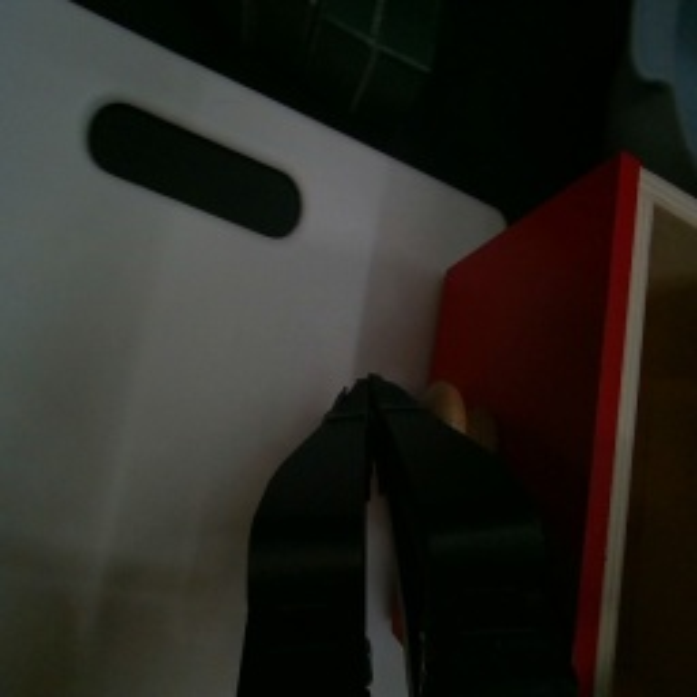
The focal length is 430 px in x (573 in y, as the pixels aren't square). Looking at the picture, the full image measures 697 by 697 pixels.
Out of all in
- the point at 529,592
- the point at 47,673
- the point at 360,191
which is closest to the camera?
the point at 529,592

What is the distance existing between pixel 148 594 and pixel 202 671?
0.03m

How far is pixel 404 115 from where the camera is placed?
8.88 inches

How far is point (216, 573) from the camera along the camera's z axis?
0.573 feet

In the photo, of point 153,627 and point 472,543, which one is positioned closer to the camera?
point 472,543

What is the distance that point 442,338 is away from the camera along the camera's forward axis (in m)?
0.21

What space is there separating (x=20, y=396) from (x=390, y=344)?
155mm

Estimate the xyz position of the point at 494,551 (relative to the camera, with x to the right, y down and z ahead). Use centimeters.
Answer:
(2.5, 2.5, 7.0)

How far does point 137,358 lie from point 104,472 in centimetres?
3.6

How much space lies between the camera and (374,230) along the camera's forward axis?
0.705ft

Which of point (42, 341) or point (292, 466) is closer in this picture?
point (292, 466)

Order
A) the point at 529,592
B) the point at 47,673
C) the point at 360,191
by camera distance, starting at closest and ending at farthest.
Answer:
the point at 529,592 < the point at 47,673 < the point at 360,191

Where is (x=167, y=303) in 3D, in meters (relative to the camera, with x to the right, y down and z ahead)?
(-0.076, -0.014, 0.180)

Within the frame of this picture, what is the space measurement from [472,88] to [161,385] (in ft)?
0.68

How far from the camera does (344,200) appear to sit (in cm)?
21.1

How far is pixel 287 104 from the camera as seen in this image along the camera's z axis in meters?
0.21

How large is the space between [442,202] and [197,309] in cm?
13.3

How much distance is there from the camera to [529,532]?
0.233ft

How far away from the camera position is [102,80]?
181 mm

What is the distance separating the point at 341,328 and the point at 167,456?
87mm

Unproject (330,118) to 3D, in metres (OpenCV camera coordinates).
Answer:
(-0.008, -0.087, 0.215)

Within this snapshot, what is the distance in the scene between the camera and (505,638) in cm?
6.6

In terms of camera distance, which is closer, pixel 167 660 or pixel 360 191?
pixel 167 660
